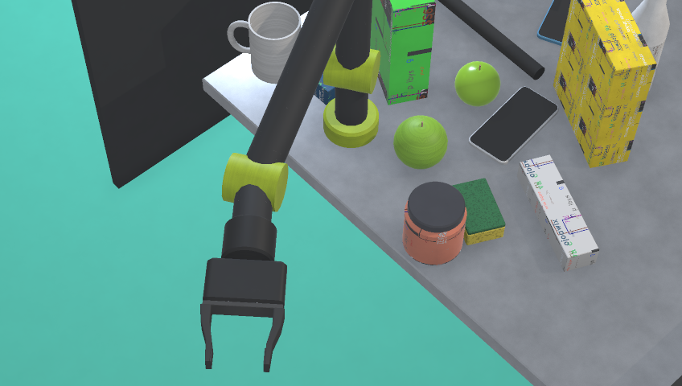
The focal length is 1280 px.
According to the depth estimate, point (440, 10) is 2.1 m from the camera.
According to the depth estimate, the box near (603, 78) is 1.8 m from the camera.
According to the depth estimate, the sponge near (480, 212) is 1.8 m from the camera.
